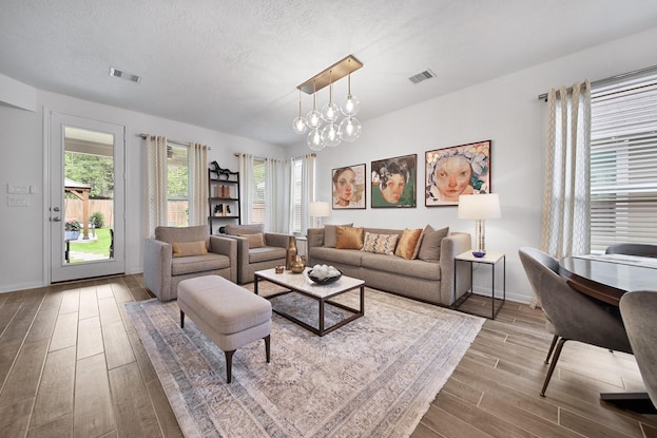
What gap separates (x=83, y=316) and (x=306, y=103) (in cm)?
365

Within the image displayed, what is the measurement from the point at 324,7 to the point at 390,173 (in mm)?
2594

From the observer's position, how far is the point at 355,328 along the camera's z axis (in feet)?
7.38

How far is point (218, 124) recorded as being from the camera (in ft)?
15.3

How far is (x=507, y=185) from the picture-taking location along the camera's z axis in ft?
9.98

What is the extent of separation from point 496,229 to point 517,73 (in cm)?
187

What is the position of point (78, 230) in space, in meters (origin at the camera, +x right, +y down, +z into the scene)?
(-3.74, 0.17, 3.76)

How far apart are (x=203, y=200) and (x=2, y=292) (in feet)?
8.80

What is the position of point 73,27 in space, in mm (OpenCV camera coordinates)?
(-2278, -1707, 2229)

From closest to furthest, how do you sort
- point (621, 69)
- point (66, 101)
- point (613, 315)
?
point (613, 315), point (621, 69), point (66, 101)

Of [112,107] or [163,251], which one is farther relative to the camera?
[112,107]

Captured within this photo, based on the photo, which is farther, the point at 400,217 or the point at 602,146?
the point at 400,217

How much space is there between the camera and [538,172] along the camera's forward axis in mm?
2836

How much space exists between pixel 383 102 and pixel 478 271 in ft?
8.98

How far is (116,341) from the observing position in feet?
6.73

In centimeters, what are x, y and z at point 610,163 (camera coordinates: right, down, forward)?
(280, -56, 247)

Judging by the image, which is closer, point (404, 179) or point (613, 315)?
point (613, 315)

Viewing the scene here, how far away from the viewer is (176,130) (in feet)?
15.0

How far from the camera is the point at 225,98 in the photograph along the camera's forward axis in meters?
3.61

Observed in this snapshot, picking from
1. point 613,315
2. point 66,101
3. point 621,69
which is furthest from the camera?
point 66,101

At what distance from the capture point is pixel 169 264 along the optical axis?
2913 millimetres

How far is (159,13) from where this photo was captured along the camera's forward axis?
81.0 inches

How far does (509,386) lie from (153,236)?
4.96 m
